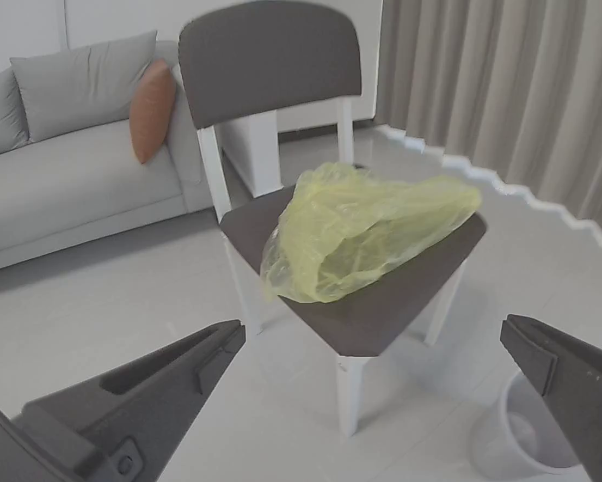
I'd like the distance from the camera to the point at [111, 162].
891 millimetres or so.

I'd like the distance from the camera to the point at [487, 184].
1467 millimetres or so.

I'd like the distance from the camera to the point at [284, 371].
751 millimetres or so.

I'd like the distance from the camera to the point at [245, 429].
632 millimetres or so.

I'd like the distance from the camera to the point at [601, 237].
903 millimetres or so.

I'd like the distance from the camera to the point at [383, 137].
2179 millimetres or so.

